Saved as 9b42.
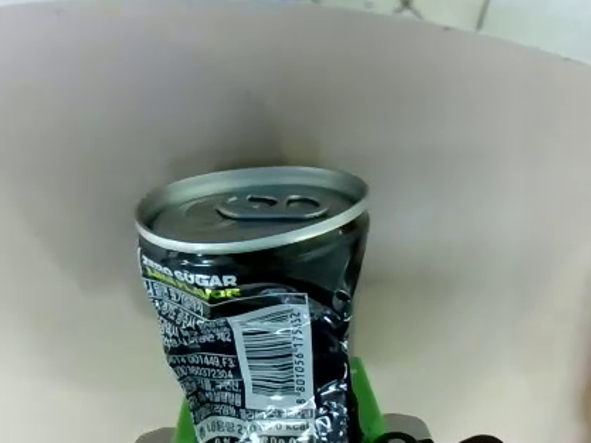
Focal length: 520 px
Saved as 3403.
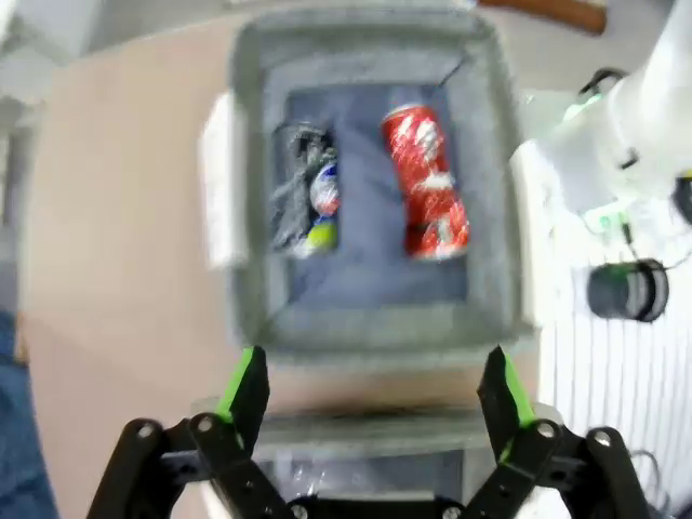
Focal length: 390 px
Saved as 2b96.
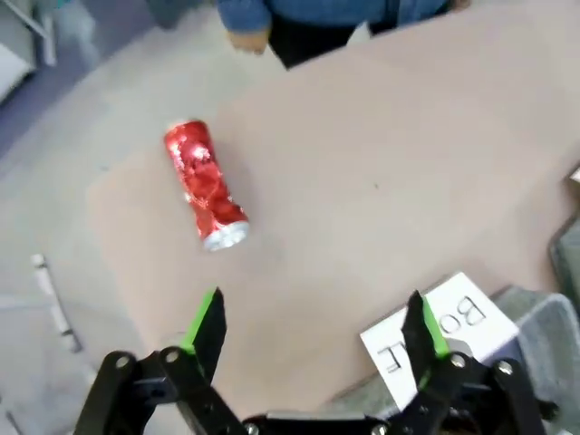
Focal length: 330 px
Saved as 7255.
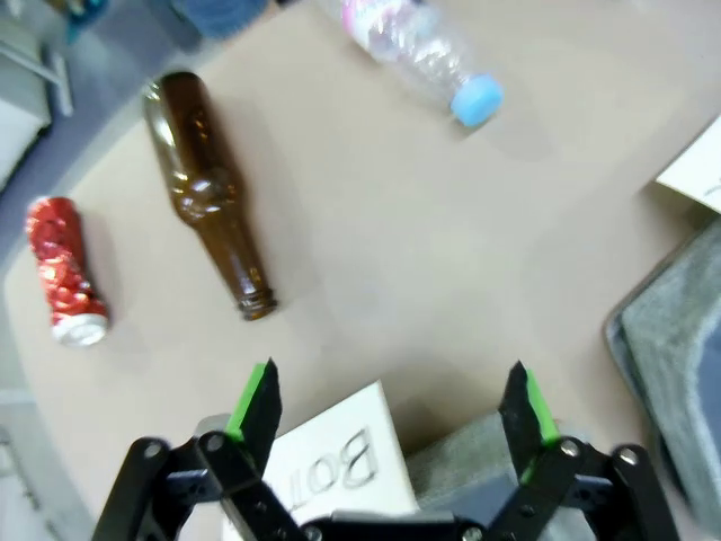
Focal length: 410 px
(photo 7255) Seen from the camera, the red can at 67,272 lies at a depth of 269 millimetres.
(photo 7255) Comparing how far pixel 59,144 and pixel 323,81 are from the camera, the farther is pixel 59,144.
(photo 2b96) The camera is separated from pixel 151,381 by 88 millimetres.
